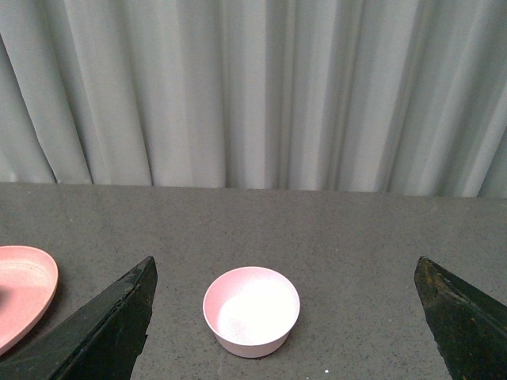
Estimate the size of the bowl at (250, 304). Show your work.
True span ~ 12.4 cm
Edges: (228, 351), (269, 269)
Apparent span = sqrt((269 - 228)**2 + (351 - 269)**2) = 92 px
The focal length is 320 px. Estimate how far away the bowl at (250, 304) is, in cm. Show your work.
Distance from the camera = focal length * true span / apparent span = 320 * 12.4 / 92 = 43.1 cm
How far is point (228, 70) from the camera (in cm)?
63.6
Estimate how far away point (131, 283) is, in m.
0.083
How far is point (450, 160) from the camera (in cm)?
71.7
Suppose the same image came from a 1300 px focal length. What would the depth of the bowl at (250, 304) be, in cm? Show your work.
Distance from the camera = focal length * true span / apparent span = 1300 * 12.4 / 92 = 175.2 cm
